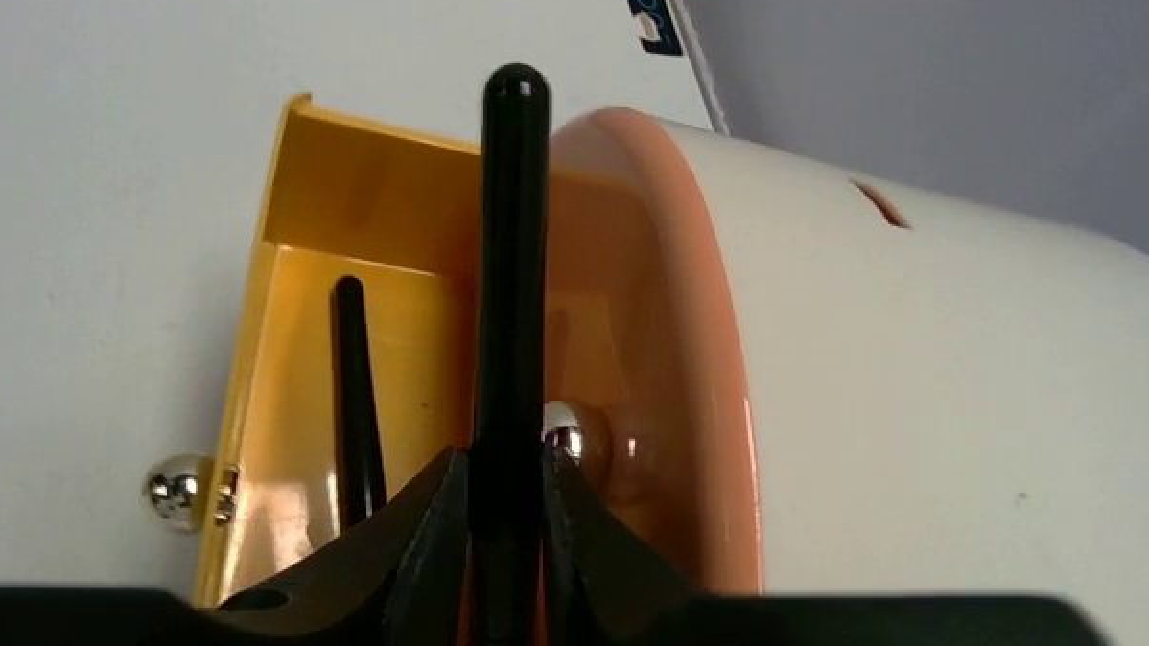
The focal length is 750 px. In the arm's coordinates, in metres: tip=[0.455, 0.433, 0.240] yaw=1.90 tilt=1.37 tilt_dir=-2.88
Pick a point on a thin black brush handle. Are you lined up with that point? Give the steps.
Thin black brush handle: at (503, 484)
Spot straight below the gripper: (503, 464)
Offset right in the image ~ -0.005 m
Offset up in the image ~ -0.010 m
Image right, in the arm's axes = (cos(yaw), sin(yaw)) = (cos(1.90), sin(1.90)) = (-0.323, 0.946)
Image up, in the arm's axes = (-sin(yaw), cos(yaw)) = (-0.946, -0.323)
Move = offset right * image right + offset up * image up = -0.005 * (-0.323, 0.946) + (-0.010) * (-0.946, -0.323) = (0.011, -0.001) m
New position = tip + move = (0.455, 0.433) + (0.011, -0.001) = (0.466, 0.432) m
Distance to move = sqrt(0.011**2 + (-0.001)**2) = 0.011 m
Lined up (within 0.02 m)? 0.011 < 0.02, so yes
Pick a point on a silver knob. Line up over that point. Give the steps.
Silver knob: at (179, 480)
Spot straight below the gripper: (503, 464)
Offset right in the image ~ -0.067 m
Offset up in the image ~ 0.012 m, after correcting for the viewing angle (in raw pixels, the point is below the landing spot)
Image right, in the arm's axes = (cos(yaw), sin(yaw)) = (cos(1.90), sin(1.90)) = (-0.323, 0.946)
Image up, in the arm's axes = (-sin(yaw), cos(yaw)) = (-0.946, -0.323)
Move = offset right * image right + offset up * image up = -0.067 * (-0.323, 0.946) + 0.012 * (-0.946, -0.323) = (0.010, -0.067) m
New position = tip + move = (0.455, 0.433) + (0.010, -0.067) = (0.465, 0.366) m
Distance to move = sqrt(0.010**2 + (-0.067)**2) = 0.068 m
Lined up already (within 0.02 m)? 0.068 >= 0.02, so no
